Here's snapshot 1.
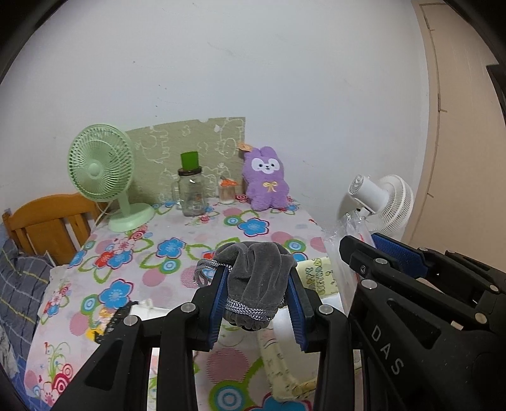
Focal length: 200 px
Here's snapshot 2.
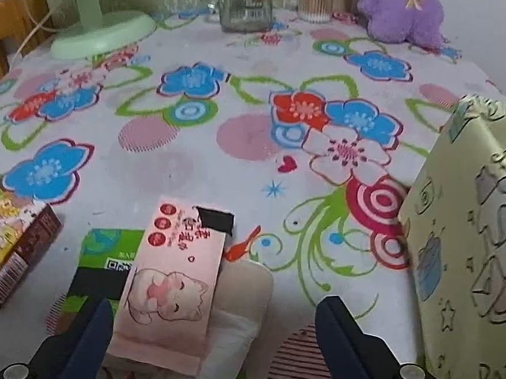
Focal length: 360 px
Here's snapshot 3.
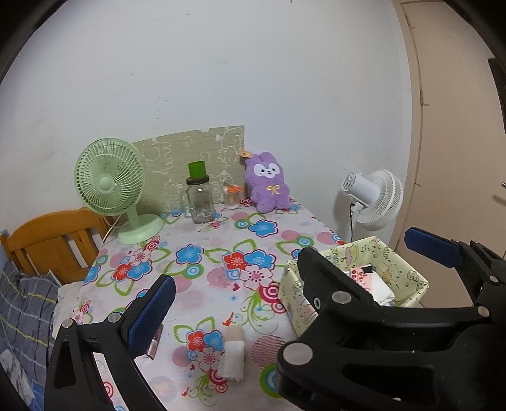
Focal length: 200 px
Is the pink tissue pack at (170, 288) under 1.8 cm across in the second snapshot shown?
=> no
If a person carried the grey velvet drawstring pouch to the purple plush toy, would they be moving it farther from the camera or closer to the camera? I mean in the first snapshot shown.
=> farther
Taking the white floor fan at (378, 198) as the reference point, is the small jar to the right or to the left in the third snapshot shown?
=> left
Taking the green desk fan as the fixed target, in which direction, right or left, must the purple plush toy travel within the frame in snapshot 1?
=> left
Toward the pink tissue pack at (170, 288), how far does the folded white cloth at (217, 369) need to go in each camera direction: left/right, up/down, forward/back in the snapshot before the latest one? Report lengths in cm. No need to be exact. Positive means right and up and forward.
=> [-2, 3, 2]
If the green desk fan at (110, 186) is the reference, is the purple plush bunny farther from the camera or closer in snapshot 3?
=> farther
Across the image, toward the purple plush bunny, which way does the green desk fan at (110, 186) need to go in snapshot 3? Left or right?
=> right
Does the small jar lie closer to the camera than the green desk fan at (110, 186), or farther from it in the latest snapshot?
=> farther
